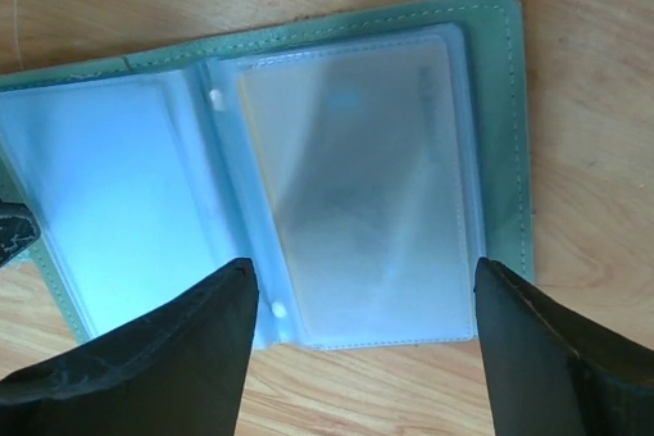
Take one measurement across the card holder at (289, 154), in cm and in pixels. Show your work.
Real span ≈ 15.2 cm
Edges: (42, 240), (526, 157)
Span in the image = √((526 - 42)² + (240 - 157)²) = 491 px
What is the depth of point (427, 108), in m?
0.144
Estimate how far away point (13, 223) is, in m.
0.161
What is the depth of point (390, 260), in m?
0.168
